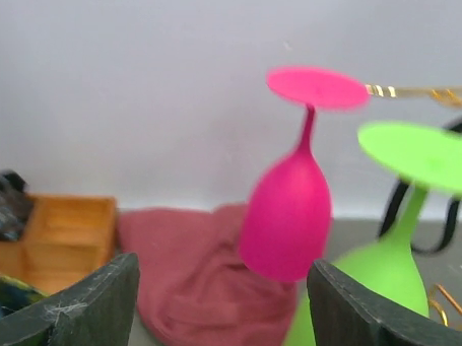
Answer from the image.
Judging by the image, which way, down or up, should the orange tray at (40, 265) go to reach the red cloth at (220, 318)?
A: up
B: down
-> B: down
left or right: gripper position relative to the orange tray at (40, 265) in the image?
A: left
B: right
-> B: right
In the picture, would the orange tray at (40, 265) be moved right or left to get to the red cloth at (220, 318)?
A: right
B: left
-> A: right
